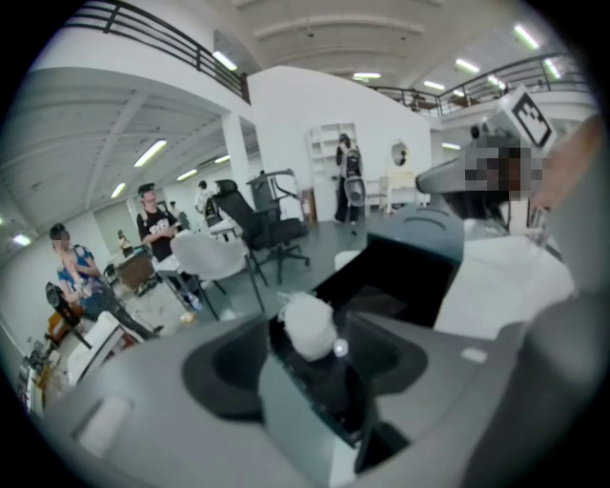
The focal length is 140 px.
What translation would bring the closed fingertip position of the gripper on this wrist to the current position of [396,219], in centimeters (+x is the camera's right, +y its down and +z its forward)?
(17.6, -10.5, 15.6)

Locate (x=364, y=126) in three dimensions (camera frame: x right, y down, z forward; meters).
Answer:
(1.188, -2.419, 2.326)

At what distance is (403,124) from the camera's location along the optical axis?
2.189 m

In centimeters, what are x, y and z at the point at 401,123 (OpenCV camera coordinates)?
(203.9, -259.7, 218.5)

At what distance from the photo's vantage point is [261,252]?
2050 mm

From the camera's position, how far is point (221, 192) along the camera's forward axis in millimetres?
1201

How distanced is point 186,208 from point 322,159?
582.5 centimetres

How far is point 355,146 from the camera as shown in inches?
75.29

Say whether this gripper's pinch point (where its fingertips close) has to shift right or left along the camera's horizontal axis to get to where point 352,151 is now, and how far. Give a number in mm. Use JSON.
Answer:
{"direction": "right", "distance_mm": 672}

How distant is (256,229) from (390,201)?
2624 mm

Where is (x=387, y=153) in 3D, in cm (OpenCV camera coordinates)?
(172.0, -193.0, 251.9)

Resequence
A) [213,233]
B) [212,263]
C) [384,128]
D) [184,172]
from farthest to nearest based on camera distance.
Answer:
[184,172], [384,128], [213,233], [212,263]

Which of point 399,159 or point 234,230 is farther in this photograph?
point 399,159

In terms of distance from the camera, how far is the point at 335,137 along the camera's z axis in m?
2.439

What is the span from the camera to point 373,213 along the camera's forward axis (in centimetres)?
281.1

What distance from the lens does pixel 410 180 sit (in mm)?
2488

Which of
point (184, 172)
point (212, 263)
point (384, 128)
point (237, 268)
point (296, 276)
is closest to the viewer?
point (212, 263)

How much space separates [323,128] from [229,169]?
392.0 cm

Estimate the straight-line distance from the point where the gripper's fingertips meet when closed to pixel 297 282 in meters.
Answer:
1.299

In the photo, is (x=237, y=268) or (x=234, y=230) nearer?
(x=237, y=268)

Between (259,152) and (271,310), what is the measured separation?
5.358 metres

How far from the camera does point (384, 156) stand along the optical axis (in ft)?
8.373

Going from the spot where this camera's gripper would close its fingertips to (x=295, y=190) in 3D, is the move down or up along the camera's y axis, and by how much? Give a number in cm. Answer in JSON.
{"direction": "up", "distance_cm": 88.5}

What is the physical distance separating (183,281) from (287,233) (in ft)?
3.776

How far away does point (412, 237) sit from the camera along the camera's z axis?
0.192 metres

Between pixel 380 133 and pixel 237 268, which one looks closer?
pixel 237 268

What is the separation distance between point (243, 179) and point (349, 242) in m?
2.016
